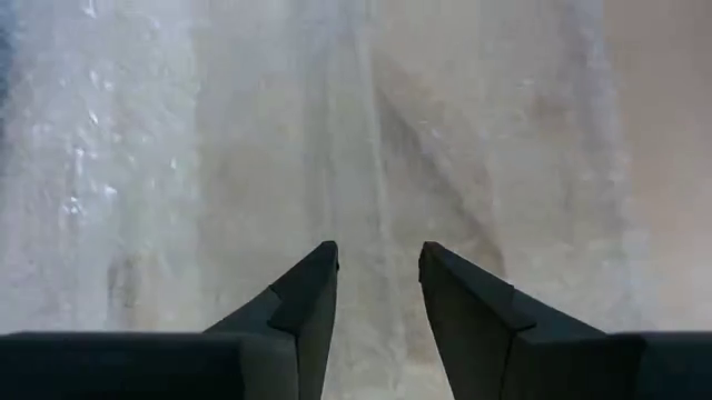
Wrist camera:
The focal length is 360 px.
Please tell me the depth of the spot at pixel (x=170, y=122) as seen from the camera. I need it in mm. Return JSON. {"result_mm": 166}
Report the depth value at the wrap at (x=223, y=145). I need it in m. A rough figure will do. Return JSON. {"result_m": 0.16}
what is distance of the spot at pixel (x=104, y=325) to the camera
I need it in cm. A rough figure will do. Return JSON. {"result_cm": 15}
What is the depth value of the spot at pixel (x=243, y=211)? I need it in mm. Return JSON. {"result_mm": 156}
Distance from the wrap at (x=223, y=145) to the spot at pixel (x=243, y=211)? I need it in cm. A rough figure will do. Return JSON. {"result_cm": 3}
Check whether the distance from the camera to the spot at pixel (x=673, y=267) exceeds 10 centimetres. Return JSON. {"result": true}
